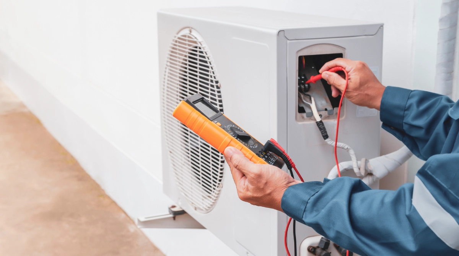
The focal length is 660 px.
Is the fan grille less than 40 in away from where the picture was taken? (yes/no)

No.

distance from camera to the multimeter in inches?

Approx. 42.4 in.

What's the distance to the multimeter rotary dial from the camera position in inches?

Approx. 42.4 in.

What's the depth of the cuff of sleeve seen at <394, 106> in this frame in inches?

Approx. 43.7 in.

What depth does the camera see the spot at pixel <322, 200> at in inches?

Approx. 37.0 in.

Which is closest to the camera between the spot at pixel <202, 178> and the spot at pixel <233, 145>?

The spot at pixel <233, 145>.

